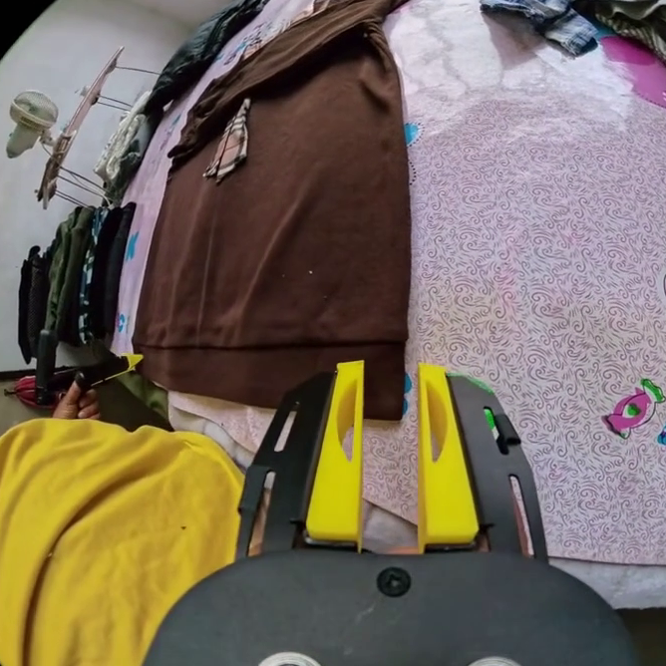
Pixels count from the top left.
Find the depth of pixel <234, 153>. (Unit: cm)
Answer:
Maybe 35.3 cm.
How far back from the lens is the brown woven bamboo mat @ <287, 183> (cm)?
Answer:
I can't find the brown woven bamboo mat in this picture.
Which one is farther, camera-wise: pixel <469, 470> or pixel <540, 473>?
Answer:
Looks like pixel <540, 473>.
